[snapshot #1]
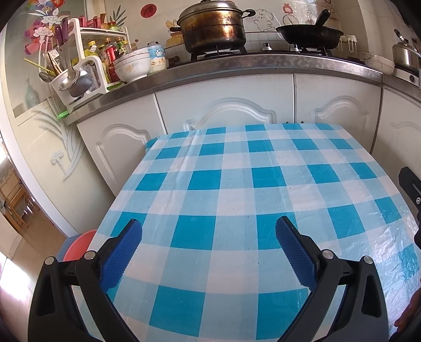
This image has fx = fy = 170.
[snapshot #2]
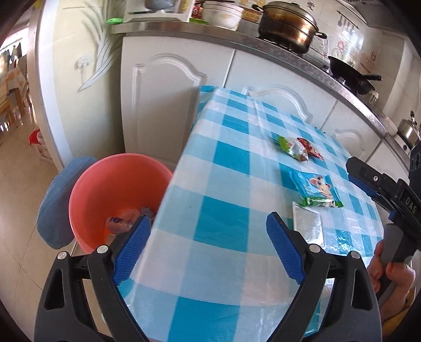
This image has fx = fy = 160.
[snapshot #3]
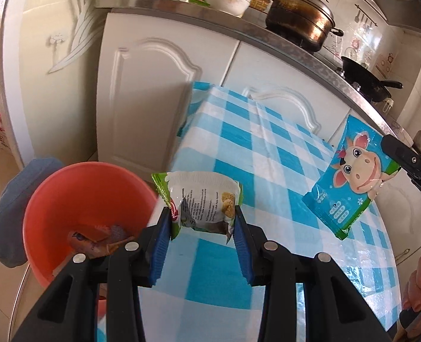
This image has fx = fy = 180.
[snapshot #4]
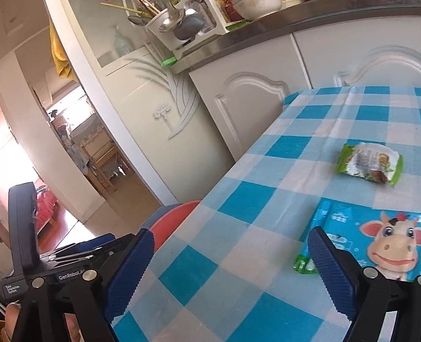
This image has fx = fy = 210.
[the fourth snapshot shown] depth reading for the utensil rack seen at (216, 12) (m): 0.432
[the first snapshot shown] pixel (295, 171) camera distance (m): 0.279
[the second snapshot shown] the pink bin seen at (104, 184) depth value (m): 0.300
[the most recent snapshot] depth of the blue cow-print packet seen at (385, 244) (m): 0.106
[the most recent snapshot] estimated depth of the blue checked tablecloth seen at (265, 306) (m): 0.136
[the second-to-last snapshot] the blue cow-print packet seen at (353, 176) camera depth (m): 0.133
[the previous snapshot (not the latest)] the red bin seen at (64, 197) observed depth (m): 0.233
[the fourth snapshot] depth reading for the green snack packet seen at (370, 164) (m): 0.162
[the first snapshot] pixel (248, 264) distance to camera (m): 0.165
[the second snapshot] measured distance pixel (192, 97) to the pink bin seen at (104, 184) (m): 0.397
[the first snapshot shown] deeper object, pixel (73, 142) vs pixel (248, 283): pixel (73, 142)
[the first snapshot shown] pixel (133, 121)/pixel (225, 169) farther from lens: pixel (133, 121)
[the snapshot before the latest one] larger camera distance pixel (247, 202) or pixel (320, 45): pixel (320, 45)
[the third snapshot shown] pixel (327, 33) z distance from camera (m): 0.435
